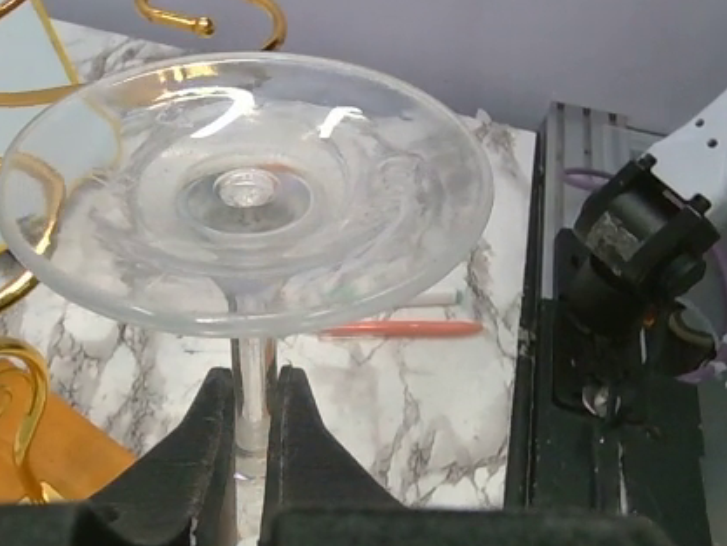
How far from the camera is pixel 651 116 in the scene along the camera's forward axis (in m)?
0.80

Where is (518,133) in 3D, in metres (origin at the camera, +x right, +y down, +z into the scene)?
(0.168, -0.152, 0.774)

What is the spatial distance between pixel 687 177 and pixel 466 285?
0.20 metres

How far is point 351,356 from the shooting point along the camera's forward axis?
0.54 metres

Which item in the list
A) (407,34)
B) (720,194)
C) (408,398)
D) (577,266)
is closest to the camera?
(720,194)

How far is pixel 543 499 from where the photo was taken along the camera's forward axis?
0.48m

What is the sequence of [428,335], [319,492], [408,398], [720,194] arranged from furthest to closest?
[428,335], [408,398], [720,194], [319,492]

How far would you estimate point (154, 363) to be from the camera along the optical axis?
1.646ft

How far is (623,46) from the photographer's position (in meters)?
0.75

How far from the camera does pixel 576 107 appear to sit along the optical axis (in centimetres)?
80.9

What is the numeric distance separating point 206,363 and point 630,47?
554 mm

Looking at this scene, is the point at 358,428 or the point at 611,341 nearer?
the point at 358,428

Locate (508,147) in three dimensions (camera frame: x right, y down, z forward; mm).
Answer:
(153, -134, 755)

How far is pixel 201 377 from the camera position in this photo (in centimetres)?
50.1

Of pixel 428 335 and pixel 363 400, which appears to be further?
pixel 428 335

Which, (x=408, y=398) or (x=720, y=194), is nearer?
(x=720, y=194)

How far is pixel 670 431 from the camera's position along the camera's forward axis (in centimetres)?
53.7

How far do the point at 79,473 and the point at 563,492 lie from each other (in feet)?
1.08

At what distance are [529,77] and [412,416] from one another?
0.45 metres

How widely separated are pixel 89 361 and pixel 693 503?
448mm

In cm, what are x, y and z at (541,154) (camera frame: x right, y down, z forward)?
(19.2, -12.9, 77.3)

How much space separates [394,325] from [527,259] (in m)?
0.16

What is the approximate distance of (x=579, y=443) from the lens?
517 mm
